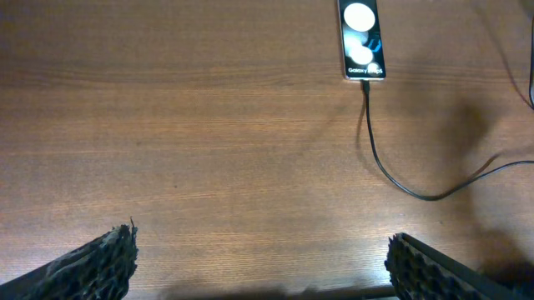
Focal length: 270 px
Counting only the direction the gripper points, the phone at pixel [364, 65] is ahead of the jaw tips by 40.0 centimetres.
The horizontal offset in the image from the tool tip to the phone at pixel [364, 65] is 16.2 centimetres to the right.
The up/down offset of the phone at pixel [364, 65] from the tool axis, in the gripper's own frame, is 0.1 centimetres up.
